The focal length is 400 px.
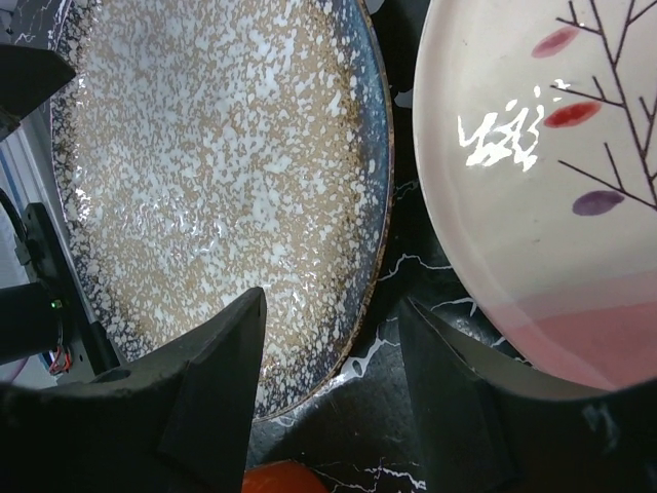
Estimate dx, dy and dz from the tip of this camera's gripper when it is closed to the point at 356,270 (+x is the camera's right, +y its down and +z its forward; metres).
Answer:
(0.011, -0.012, 0.011)

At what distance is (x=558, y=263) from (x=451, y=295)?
0.042 metres

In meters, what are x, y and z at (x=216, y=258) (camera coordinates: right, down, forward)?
(-0.065, 0.004, 0.223)

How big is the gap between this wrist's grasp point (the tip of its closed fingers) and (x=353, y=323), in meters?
0.016

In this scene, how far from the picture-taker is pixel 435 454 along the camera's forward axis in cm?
9.4

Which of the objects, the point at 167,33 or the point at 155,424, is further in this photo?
the point at 167,33

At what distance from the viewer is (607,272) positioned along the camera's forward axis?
0.119 m

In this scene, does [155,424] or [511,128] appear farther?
[511,128]

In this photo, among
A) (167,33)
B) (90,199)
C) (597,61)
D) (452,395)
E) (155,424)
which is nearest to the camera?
(155,424)

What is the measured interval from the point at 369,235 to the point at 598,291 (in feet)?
0.251

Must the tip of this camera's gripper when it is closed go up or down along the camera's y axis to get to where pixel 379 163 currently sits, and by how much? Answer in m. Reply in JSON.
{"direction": "up", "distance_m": 0.051}

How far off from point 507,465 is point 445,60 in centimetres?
12.3

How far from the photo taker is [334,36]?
0.154m

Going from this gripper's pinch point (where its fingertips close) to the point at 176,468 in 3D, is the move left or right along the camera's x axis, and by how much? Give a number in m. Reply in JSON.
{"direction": "left", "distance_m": 0.026}

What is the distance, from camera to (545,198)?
0.126m

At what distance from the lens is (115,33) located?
0.800 ft

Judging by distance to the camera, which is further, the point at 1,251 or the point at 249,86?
the point at 1,251

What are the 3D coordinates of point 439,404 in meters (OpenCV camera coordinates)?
(0.024, 0.035, 0.091)

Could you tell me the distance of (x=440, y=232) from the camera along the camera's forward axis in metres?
0.140

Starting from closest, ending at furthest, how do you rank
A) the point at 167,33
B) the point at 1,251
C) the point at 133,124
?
the point at 167,33 < the point at 133,124 < the point at 1,251

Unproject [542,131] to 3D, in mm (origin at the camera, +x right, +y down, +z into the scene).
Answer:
(65, -37, 123)

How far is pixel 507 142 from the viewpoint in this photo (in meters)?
0.129

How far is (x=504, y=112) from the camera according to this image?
0.128 meters

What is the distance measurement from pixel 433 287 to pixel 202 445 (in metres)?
0.108

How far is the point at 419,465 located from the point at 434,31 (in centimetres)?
17.4

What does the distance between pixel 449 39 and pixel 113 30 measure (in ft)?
0.708

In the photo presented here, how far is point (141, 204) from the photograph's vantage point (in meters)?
0.258
